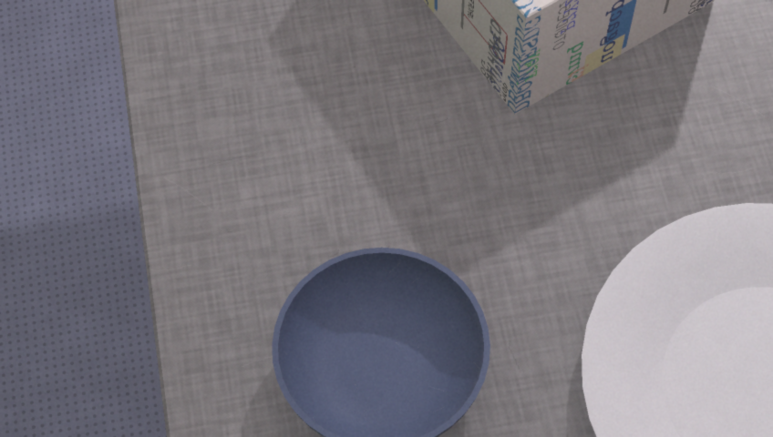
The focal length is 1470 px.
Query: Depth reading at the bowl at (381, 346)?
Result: 756 mm or so.
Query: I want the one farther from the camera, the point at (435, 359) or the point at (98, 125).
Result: Farther: the point at (98, 125)
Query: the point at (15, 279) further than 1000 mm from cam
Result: yep
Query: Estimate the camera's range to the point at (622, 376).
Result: It's roughly 738 mm from the lens.
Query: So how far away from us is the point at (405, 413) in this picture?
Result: 739 mm or so.
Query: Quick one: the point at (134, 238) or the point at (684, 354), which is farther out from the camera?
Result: The more distant is the point at (134, 238).
